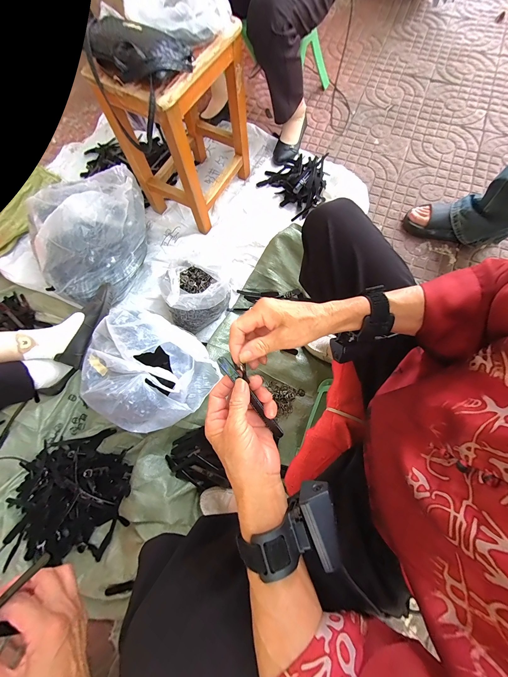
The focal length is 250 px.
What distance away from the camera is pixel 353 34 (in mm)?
1107

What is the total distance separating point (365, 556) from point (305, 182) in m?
0.95

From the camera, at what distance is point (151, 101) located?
1.621 feet

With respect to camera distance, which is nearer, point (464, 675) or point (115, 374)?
point (464, 675)

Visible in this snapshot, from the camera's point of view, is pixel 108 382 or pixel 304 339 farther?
pixel 108 382

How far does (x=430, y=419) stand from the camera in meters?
0.26

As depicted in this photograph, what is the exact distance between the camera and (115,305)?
779mm

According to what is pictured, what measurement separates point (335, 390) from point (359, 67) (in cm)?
145.2

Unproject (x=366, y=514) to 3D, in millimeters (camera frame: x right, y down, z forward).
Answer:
(137, 214, 302)

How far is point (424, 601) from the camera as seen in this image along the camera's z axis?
0.21m

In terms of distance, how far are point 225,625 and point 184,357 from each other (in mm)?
450

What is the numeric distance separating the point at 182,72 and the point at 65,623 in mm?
877

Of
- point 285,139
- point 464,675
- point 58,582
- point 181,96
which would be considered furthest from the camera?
point 285,139

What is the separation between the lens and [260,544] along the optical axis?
0.21m

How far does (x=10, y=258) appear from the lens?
32.55 inches

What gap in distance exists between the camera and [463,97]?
97.2cm

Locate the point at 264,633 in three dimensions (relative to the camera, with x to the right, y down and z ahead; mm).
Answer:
(8, 236, 198)

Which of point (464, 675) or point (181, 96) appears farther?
point (181, 96)

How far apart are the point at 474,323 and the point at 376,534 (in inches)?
10.39

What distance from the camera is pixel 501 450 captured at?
185 mm

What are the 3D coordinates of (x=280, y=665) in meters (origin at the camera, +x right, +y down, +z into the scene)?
(0.020, 0.250, 0.189)

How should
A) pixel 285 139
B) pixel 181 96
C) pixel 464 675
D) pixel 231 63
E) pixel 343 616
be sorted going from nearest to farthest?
pixel 464 675 < pixel 343 616 < pixel 181 96 < pixel 231 63 < pixel 285 139

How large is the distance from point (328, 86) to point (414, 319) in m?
1.25
